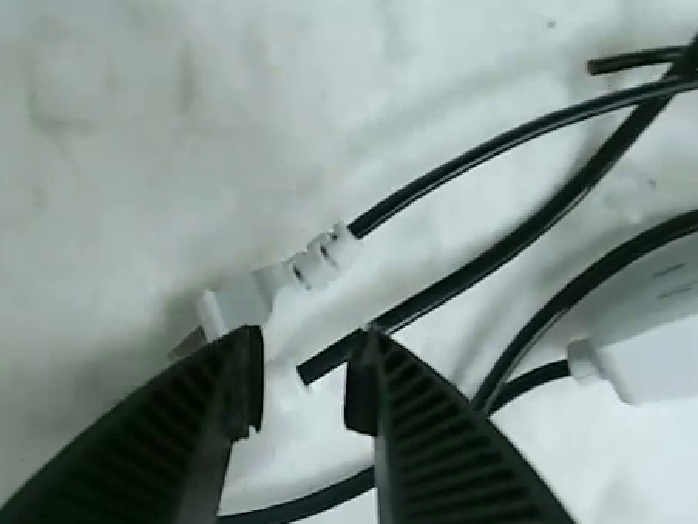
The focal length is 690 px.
The distance from the camera to point column 368, row 356 comes out to 12.8 centimeters.
Checking point column 428, row 396 against point column 555, row 313, the one with less depth is point column 428, row 396.
Measured from the camera, point column 314, row 70 is 16.1 centimeters away.
The estimated depth of point column 646, row 53 from the camera is 15.5 centimeters.
Looking through the camera, point column 436, row 88 is about 16.1 centimeters away.
Taking depth into account, point column 646, row 53 and point column 522, row 44 are 2.6 centimeters apart.
The distance of point column 428, row 396 from point column 555, row 313 is about 5.7 centimeters.
The distance from point column 436, row 88 to point column 368, row 356 is 6.8 centimeters.
